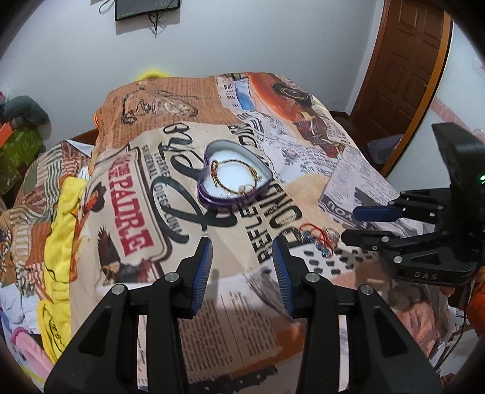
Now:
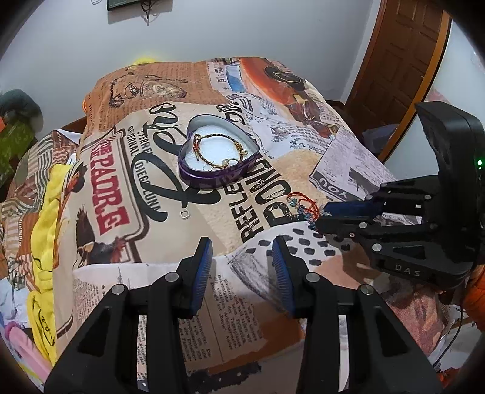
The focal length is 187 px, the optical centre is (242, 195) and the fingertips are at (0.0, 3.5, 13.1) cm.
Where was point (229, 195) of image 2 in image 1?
[245, 219]
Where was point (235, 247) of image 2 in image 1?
[252, 268]
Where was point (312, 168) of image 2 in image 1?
[320, 192]
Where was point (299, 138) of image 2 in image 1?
[308, 161]
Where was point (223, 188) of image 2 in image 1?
[239, 212]
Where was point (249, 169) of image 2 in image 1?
[263, 193]
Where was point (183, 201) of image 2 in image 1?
[203, 224]
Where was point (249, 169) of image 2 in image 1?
[262, 192]
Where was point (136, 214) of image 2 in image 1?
[159, 237]
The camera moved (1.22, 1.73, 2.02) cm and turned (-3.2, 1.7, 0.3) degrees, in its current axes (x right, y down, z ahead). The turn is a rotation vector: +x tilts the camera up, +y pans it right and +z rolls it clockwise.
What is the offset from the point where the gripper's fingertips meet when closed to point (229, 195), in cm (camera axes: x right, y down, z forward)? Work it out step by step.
Same point in image 1: (245, 219)
Lens distortion: small
With the camera's turn undone = (245, 219) rotated by (3.2, -1.7, -0.3) degrees = (240, 208)
Disparity in y = 208 - 195 = 13 px
Pixels from centre = 208 - 195 = 13 px
Depth = (focal length * move down - pixels from centre * move ahead) / disparity = (187 * 1.73 - 13 * 2.02) / 13 = (323.51 - 26.26) / 13 = 297.25 / 13 = 22.9 cm
Right of the camera = (x - centre x) * depth / focal length = (229 - 242) * 22.9 / 187 = -1.6 cm
Down from the camera = (y - centre y) * depth / focal length = (195 - 195) * 22.9 / 187 = 0.0 cm
Offset = (right, down, depth) - fingertips = (-1.6, 0.0, 22.9) - (0.0, 3.5, 13.1) = (-1.6, -3.5, 9.8) cm
Would closing now pinch that exact spot? no
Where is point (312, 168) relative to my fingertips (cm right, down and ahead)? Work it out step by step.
Same point in image 1: (320, 192)
Lens distortion: too large to triangulate
Depth: about 23.8 cm
Right of the camera: about 9.3 cm
Down from the camera: about -3.7 cm
Offset = (right, down, depth) - fingertips = (9.3, -3.7, 23.8) - (0.0, 3.5, 13.1) = (9.3, -7.2, 10.7) cm
Would closing now pinch that exact spot? no
